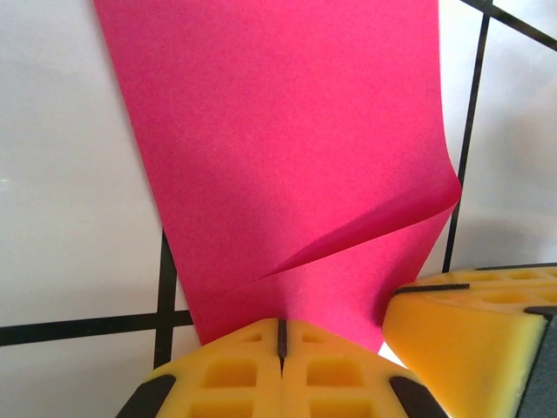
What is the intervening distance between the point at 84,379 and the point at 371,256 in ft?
0.263

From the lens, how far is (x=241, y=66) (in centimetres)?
8.0

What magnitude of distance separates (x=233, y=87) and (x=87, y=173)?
3.7cm

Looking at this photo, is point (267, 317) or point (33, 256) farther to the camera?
point (267, 317)

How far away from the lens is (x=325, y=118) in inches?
3.64

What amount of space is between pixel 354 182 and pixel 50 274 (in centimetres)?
7.8

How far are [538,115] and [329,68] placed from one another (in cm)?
10.6

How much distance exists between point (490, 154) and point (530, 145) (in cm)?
2.7

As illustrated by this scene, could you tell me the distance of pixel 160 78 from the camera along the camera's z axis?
0.237 ft

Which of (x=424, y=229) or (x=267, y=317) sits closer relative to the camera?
(x=267, y=317)

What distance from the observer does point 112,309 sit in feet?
0.245

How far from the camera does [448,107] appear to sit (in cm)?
11.5

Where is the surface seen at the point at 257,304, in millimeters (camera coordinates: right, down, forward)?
(-5, 25, 90)

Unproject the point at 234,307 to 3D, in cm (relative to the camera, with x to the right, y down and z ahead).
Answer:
(-1.1, 2.5, 8.7)

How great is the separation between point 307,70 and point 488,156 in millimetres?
85

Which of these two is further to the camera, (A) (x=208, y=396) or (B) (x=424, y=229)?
(B) (x=424, y=229)

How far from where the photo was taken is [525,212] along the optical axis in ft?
0.483

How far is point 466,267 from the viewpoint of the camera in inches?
5.24

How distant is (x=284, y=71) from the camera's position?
0.280 feet

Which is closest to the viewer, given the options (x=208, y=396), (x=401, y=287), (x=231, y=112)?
(x=208, y=396)

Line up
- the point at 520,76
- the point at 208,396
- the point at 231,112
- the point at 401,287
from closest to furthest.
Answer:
the point at 208,396, the point at 231,112, the point at 401,287, the point at 520,76

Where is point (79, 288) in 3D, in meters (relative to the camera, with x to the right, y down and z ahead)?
(-0.042, 0.017, 0.071)

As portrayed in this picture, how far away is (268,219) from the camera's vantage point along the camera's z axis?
0.088m
